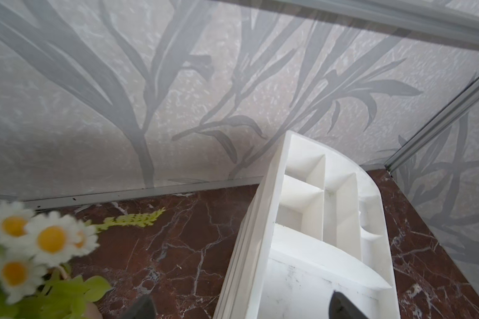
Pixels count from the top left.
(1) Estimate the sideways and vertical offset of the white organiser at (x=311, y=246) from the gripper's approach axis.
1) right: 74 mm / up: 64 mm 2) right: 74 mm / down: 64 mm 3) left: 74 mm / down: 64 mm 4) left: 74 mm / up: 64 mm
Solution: 2
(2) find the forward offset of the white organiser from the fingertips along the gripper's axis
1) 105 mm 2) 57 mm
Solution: 1
